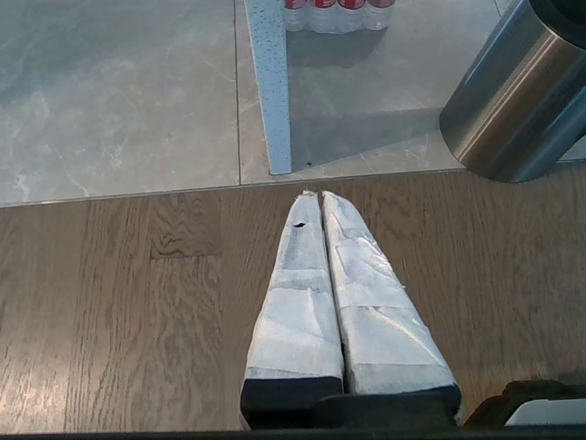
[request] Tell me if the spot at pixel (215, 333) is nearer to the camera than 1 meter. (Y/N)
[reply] Y
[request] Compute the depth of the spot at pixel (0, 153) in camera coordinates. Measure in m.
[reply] 0.816 meters
